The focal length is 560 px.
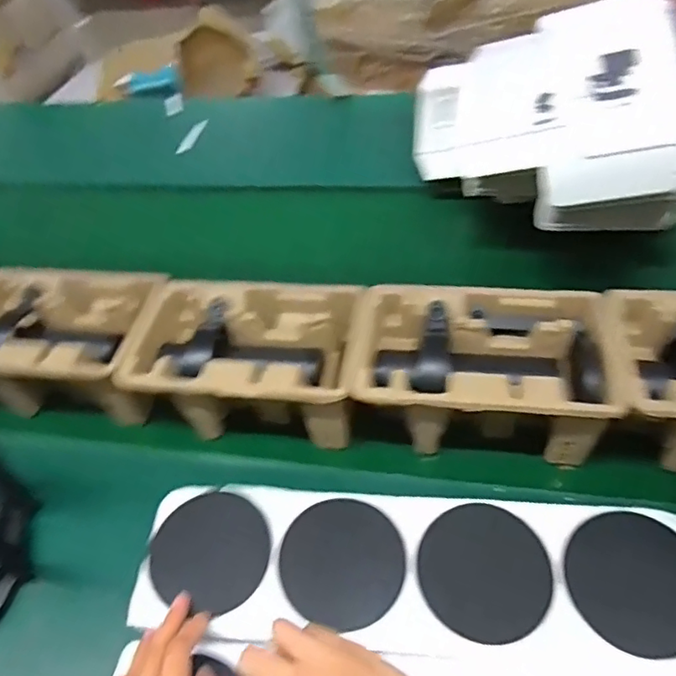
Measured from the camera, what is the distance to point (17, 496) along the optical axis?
553 millimetres

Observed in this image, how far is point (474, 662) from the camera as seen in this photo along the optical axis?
1.177 ft

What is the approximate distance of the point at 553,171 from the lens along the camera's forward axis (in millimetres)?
696

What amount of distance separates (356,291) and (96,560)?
370 mm

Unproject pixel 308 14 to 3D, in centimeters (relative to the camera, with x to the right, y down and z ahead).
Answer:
(-10.4, -113.2, 197.5)

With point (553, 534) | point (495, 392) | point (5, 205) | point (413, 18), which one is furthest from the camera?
point (413, 18)

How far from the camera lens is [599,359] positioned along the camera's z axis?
50.2cm

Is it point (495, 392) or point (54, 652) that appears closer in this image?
point (495, 392)

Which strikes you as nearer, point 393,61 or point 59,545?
point 59,545

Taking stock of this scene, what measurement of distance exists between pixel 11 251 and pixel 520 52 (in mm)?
1146

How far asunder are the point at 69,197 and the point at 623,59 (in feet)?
3.761

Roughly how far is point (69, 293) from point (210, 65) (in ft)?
6.322

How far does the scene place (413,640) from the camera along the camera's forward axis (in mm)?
371

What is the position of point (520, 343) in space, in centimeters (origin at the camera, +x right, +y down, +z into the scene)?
(17.7, 0.5, 54.9)

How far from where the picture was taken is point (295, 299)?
59.4cm

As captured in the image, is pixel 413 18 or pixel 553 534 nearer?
pixel 553 534

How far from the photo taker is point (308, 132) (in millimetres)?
1237

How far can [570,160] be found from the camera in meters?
0.689

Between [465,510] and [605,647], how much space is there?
12.1cm

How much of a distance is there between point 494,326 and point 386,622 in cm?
29.5

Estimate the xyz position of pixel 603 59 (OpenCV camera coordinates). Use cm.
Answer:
(36.5, -38.2, 77.6)

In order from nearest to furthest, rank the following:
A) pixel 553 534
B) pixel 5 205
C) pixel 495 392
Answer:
1. pixel 553 534
2. pixel 495 392
3. pixel 5 205

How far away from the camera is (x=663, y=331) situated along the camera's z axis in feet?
1.724
